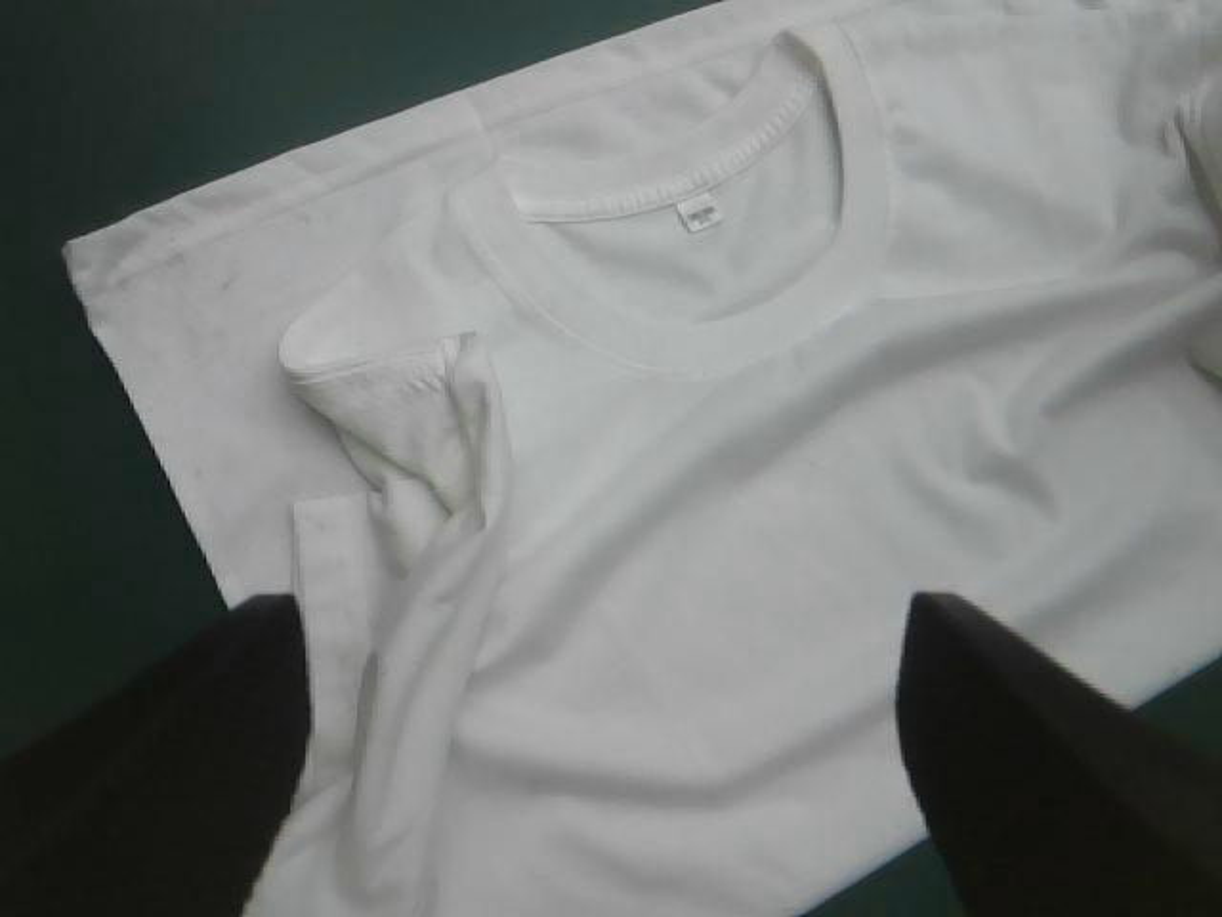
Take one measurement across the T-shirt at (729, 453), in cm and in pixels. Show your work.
Physical size: about 34.2 cm
Edges: (616, 42), (848, 880)
Size in the image = sqrt((848 - 616)^2 + (880 - 42)^2) = 870 px
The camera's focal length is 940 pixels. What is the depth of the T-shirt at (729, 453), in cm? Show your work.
Depth = focal length * physical size / size in the image = 940 * 34.2 / 870 = 37.0 cm
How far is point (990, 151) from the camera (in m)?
0.412
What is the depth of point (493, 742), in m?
0.338
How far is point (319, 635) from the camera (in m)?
0.340
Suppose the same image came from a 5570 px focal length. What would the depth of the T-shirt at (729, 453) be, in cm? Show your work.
Depth = focal length * physical size / size in the image = 5570 * 34.2 / 870 = 219.0 cm
